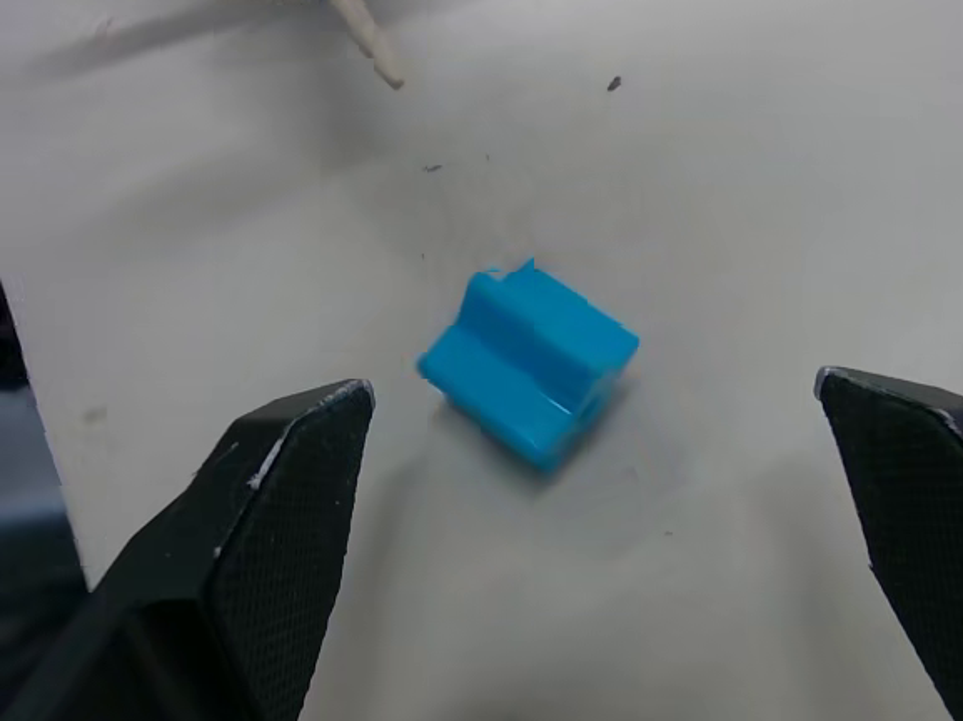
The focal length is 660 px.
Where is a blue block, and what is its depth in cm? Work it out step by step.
Location: (531, 361)
Endpoints: (461, 310), (600, 411)
Size in the image = √((600 - 461)² + (411 - 310)²) = 172 px
Actual size ≈ 3.3 cm
Depth = focal length · actual size / size in the image = 660 · 3.3 / 172 = 12.7 cm
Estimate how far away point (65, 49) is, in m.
0.208
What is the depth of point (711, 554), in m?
0.122
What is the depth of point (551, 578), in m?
0.121
